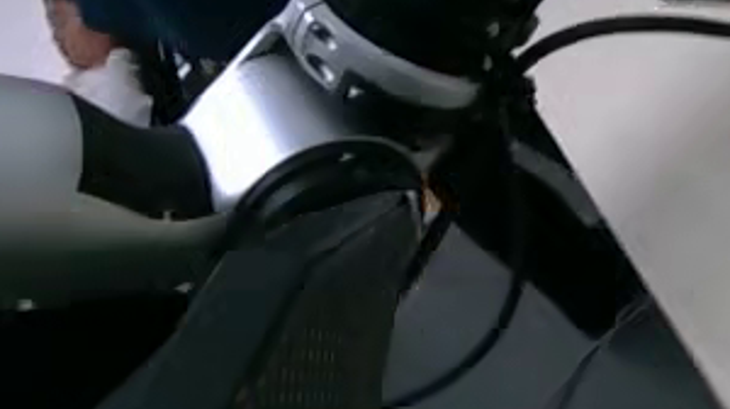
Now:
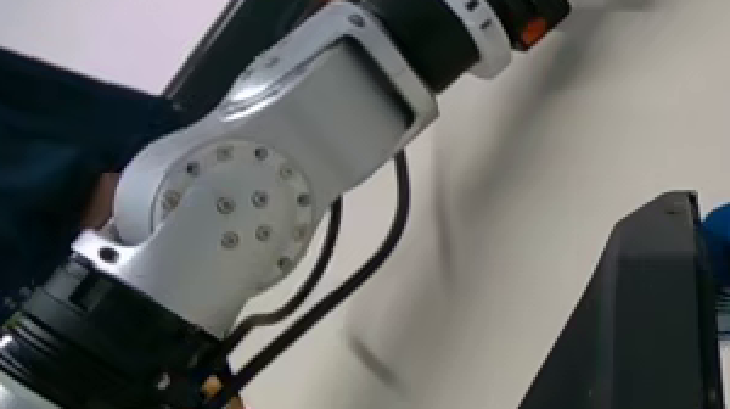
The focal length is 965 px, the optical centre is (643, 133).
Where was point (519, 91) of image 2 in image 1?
out of view
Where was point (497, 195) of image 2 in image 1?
out of view
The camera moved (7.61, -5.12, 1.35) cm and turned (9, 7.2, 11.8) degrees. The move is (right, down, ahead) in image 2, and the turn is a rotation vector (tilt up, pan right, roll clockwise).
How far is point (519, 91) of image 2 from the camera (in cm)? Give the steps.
In image 1: out of view, so can't triangulate
Depth ~ 41.8 cm
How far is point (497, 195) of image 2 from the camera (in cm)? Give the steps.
In image 1: out of view, so can't triangulate
Depth ~ 38.2 cm
